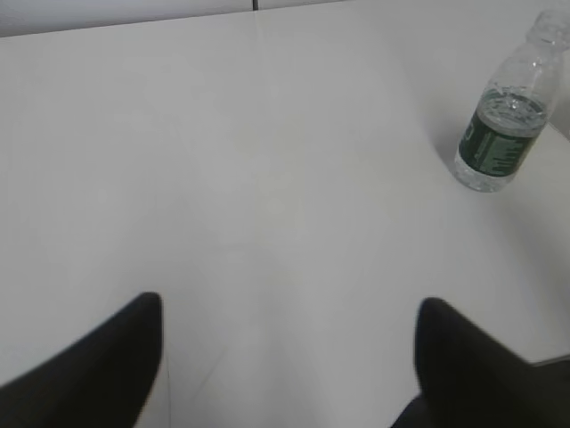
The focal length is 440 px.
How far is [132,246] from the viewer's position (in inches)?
15.88

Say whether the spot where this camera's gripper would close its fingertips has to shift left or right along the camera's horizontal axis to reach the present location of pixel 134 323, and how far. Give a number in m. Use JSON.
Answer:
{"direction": "left", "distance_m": 0.036}

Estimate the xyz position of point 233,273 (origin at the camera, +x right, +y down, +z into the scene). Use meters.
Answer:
(-0.045, 0.065, 0.385)

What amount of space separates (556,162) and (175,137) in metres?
0.412

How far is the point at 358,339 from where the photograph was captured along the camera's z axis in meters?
0.347

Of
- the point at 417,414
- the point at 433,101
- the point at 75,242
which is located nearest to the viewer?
the point at 417,414

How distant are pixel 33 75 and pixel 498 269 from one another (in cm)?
58.7

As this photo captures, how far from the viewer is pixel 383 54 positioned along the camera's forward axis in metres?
0.595

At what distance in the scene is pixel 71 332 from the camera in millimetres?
352

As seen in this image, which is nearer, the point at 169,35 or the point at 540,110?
the point at 540,110

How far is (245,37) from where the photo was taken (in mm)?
625

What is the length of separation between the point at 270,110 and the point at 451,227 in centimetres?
24.5

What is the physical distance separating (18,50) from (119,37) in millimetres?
136

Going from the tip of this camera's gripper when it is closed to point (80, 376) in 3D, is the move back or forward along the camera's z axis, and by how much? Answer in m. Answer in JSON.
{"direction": "back", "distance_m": 0.043}

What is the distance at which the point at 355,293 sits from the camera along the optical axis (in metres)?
0.372

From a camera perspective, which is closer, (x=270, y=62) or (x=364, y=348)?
(x=364, y=348)

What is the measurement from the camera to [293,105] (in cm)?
53.0

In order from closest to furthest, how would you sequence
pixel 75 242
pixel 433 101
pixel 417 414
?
pixel 417 414
pixel 75 242
pixel 433 101

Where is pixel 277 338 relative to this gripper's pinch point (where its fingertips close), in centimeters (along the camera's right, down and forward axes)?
(-0.8, 7.8, 22.7)

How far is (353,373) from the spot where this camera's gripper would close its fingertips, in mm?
237

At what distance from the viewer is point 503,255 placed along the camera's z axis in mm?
394

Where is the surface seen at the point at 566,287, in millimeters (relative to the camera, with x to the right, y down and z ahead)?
(238, 74, 374)

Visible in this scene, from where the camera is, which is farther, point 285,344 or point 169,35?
point 169,35

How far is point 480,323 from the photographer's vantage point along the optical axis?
0.355 m

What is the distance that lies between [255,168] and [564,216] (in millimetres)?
305

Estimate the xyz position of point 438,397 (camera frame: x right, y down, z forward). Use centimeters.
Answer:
(3.7, 4.7, 10.5)

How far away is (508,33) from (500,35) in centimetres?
1.4
